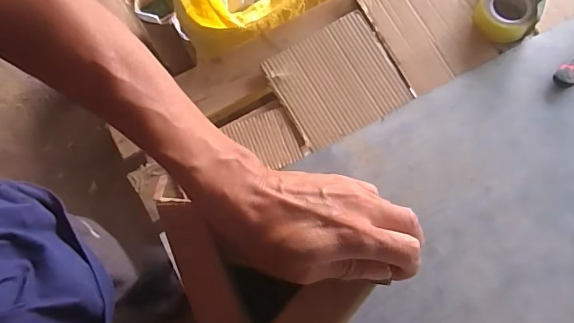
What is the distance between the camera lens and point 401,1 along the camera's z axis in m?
0.766

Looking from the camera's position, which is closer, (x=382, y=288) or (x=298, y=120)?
(x=382, y=288)

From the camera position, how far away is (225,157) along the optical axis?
303mm

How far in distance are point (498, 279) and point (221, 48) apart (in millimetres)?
673

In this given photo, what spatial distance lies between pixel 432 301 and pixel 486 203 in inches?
7.08

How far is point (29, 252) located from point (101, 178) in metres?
1.105

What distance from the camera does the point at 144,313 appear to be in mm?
1197

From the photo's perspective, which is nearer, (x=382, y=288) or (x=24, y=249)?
(x=24, y=249)

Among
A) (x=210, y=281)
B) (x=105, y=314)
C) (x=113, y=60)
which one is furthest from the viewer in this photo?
(x=105, y=314)

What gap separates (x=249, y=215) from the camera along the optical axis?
29.5 centimetres

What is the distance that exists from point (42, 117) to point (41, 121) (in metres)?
0.016

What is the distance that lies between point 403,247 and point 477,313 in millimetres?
462

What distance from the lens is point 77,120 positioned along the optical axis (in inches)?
62.09

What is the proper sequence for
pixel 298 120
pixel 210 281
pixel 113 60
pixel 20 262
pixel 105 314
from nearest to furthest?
pixel 113 60
pixel 210 281
pixel 20 262
pixel 105 314
pixel 298 120

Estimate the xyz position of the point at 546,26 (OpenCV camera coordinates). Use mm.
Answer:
(456, -237, 751)

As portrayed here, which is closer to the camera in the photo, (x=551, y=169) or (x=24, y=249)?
(x=24, y=249)

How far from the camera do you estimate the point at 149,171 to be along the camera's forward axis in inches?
28.35

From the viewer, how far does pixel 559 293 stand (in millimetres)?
654

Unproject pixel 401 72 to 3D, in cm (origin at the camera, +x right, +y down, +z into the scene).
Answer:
(19.8, -15.3, 73.9)

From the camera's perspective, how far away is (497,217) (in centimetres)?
68.1

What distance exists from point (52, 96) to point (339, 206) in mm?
1608

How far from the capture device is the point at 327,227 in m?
0.289

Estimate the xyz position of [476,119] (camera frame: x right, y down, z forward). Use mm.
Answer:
(316, -71, 712)
